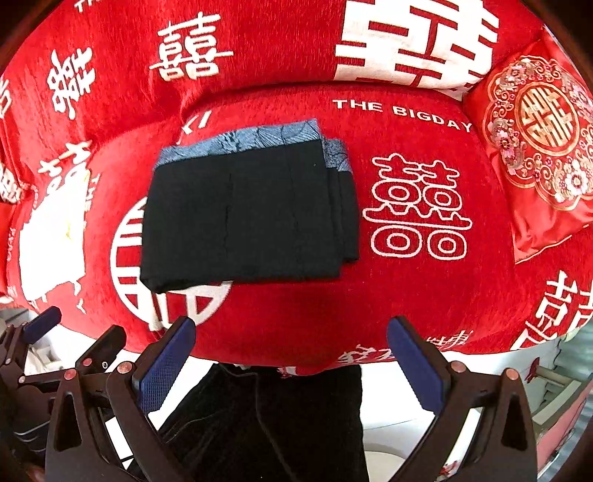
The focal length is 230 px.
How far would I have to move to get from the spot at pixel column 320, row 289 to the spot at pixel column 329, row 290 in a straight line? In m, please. ~0.012 metres
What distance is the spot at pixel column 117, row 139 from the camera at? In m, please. ~0.419 metres
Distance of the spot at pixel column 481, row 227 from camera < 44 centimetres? Yes
